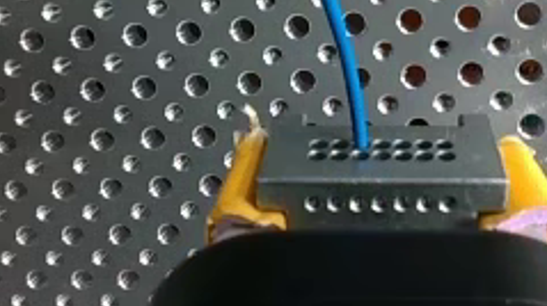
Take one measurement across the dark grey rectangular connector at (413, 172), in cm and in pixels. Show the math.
True size: about 4.0 cm
Edge pixels: (262, 172), (502, 172)
Size in pixels = 502 - 262 = 240 px
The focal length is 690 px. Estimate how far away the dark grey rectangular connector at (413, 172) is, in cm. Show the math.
Depth = focal length * true size / size in pixels = 690 * 4.0 / 240 = 11.5 cm
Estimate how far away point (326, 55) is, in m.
0.247
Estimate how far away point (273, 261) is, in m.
0.082
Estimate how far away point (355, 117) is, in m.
0.120
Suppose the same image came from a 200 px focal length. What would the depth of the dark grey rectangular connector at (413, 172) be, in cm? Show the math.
Depth = focal length * true size / size in pixels = 200 * 4.0 / 240 = 3.3 cm
